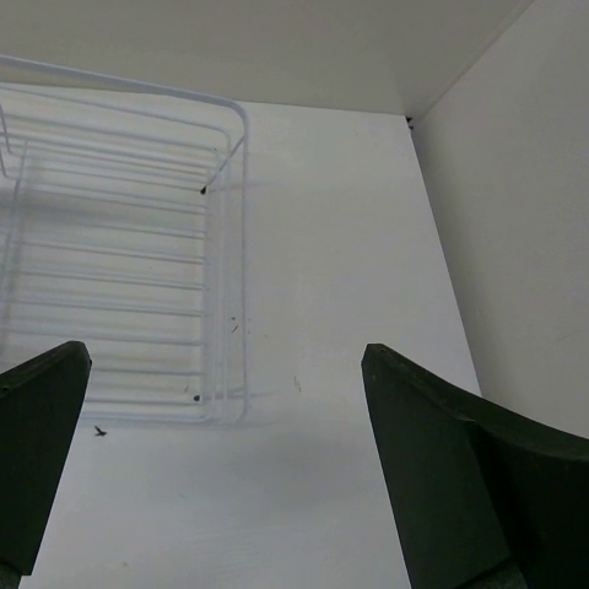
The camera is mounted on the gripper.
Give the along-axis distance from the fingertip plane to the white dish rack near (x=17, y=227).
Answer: Roughly 10.8 inches.
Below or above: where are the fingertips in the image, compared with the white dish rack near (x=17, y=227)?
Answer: Below.
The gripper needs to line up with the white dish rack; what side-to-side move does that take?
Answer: 8.7 inches left.
